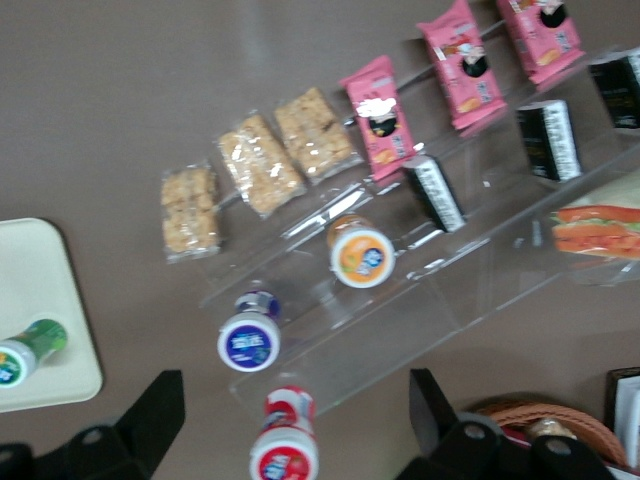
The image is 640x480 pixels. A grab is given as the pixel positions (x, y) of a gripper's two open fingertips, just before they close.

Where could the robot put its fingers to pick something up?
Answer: [[158, 217], [225, 207]]

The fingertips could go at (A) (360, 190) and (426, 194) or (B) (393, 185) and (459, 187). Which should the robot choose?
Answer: B

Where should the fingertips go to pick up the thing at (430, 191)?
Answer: [[407, 206], [452, 180]]

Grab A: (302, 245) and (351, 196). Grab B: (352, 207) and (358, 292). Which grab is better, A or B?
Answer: B

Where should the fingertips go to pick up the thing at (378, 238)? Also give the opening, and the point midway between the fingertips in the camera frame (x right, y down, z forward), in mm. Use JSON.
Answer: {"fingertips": [[323, 267], [394, 232]], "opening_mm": 77, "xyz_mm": [33, 9, 372]}

